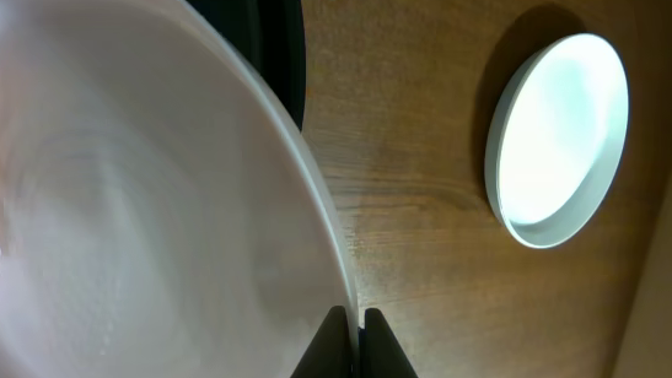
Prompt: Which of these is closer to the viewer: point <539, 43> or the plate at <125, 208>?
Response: The plate at <125, 208>.

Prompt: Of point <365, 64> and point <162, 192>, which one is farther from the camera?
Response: Point <365, 64>.

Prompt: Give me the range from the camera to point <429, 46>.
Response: 10.5 inches.

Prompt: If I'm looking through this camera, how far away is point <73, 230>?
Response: 5.7 inches.

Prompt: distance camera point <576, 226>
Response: 14.9 inches.

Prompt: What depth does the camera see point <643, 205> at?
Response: 20.0 inches.

